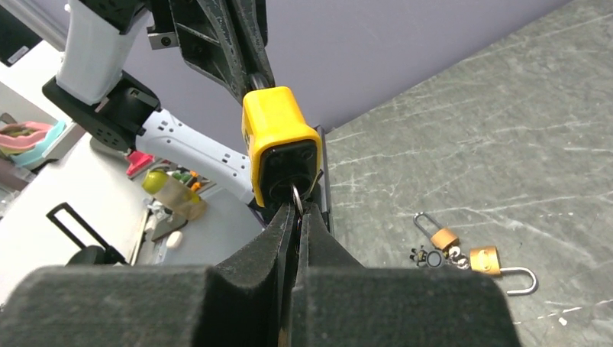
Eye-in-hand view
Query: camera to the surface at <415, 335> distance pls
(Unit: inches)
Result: 1.2 inches
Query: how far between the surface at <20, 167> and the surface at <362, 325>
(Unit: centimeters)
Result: 332.1 centimeters
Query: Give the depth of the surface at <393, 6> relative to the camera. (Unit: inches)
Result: 25.1 inches
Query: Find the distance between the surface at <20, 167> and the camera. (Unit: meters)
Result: 2.534 meters
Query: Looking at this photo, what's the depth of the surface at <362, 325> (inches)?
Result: 1.2 inches
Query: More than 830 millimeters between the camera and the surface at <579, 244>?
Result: no
